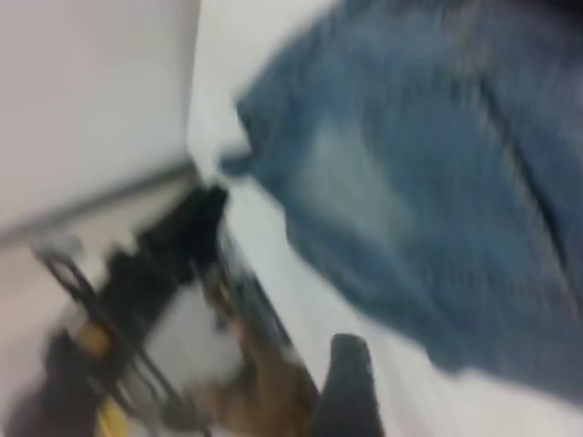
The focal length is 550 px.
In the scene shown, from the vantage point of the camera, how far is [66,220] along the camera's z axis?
109.5 cm

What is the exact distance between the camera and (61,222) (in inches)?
43.05

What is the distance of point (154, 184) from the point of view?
114.3cm
